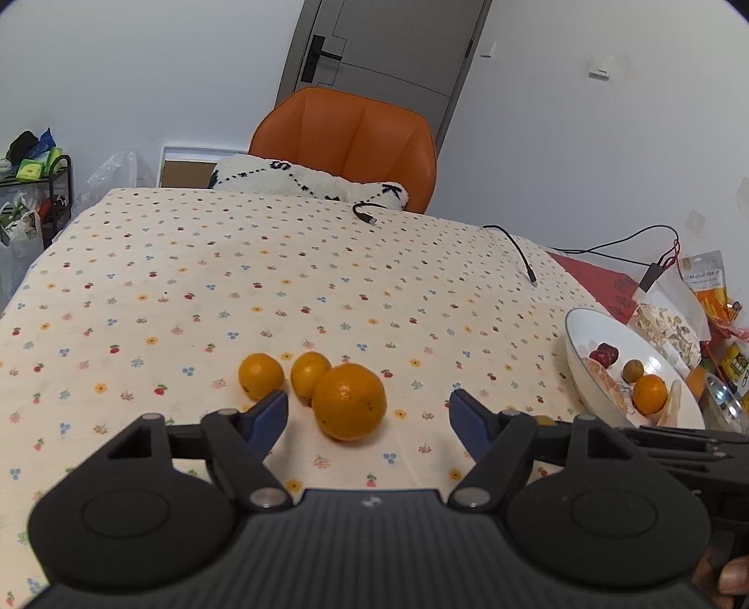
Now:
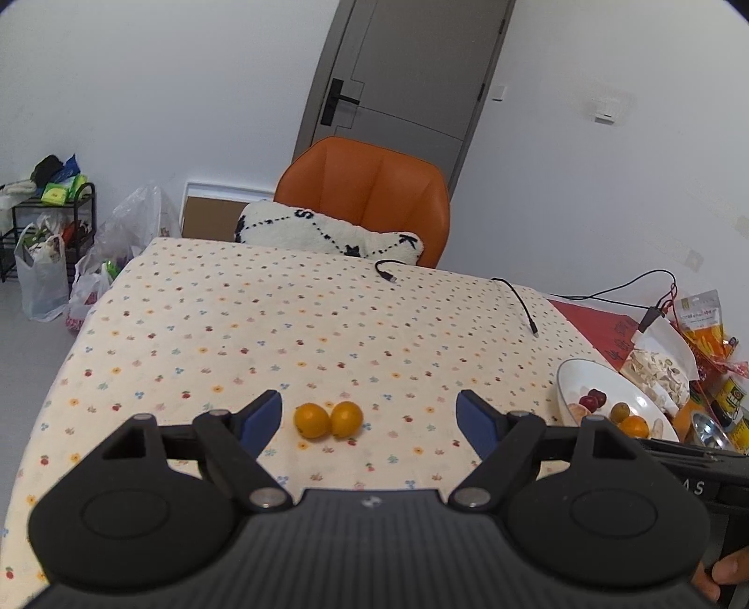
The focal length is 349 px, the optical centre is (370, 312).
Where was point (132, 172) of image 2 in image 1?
[108, 140]
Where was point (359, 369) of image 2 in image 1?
[330, 315]
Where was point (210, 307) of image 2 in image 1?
[160, 252]
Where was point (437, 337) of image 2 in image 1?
[424, 281]
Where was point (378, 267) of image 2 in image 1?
[356, 209]
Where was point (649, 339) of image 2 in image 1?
[657, 294]
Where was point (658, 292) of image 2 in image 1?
[660, 248]
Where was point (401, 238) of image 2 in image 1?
[385, 188]
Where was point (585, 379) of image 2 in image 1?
[594, 332]
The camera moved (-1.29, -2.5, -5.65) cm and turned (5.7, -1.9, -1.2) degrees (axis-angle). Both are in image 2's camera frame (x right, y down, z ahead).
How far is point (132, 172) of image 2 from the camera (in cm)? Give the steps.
In image 1: (108, 140)
Lens distortion: too large to triangulate
Depth ≈ 129.6 cm
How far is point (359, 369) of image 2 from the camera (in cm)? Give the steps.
In image 1: (330, 315)
Lens distortion: small
With the camera's turn undone = (330, 315) rotated by (-5.7, 1.9, 1.2) degrees = (341, 349)
Disparity in y = 349 - 369 = -20 px
Pixels from centre = 349 - 312 = 37 px
Depth = (focal length * move down - pixels from centre * move ahead) / disparity = (349 * (-2.5) - 37 * (-5.65)) / (-20) = (-872.5 - (-209.05)) / (-20) = -663.45 / (-20) = 33.2 cm
